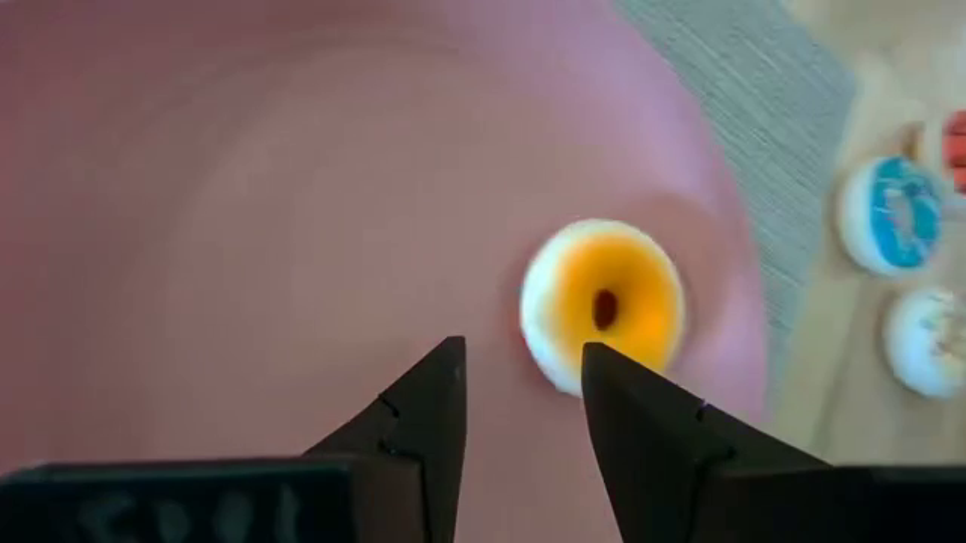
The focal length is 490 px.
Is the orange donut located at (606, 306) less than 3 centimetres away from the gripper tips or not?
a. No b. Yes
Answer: a
